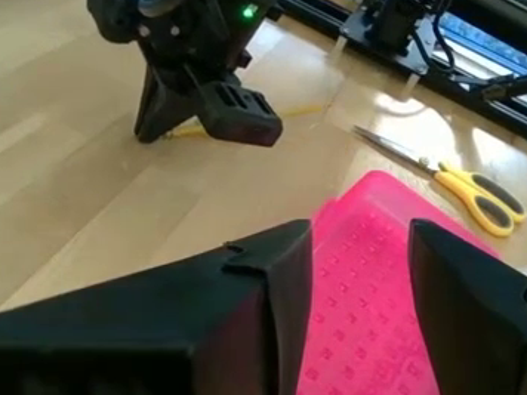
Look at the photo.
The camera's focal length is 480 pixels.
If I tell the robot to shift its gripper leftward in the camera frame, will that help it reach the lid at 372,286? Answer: no
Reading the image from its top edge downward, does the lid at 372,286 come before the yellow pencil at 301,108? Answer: no
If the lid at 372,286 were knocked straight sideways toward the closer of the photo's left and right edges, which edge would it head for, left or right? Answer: right
